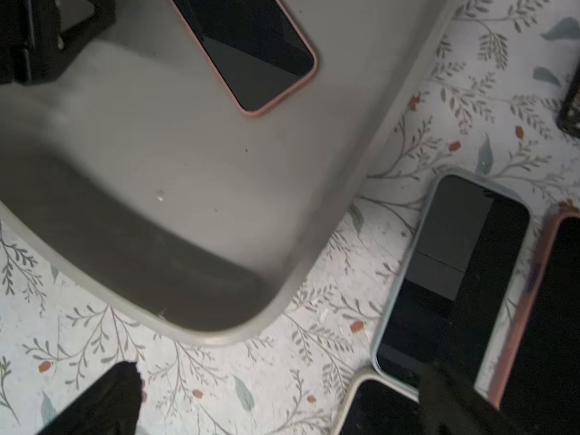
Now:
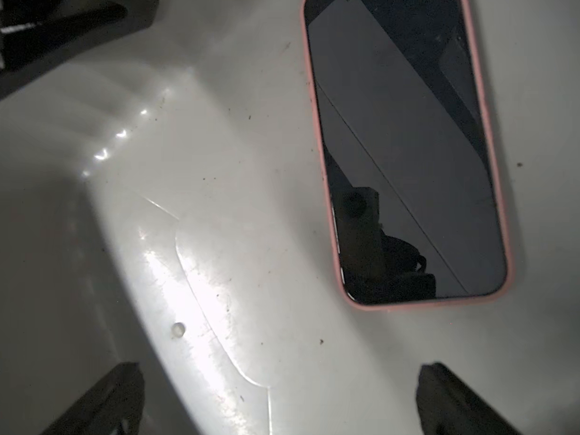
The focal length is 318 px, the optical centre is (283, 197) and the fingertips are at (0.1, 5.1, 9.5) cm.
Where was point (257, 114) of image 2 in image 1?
[158, 51]
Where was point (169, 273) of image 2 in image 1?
[136, 164]
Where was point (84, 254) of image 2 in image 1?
[76, 188]
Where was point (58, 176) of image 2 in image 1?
[39, 145]
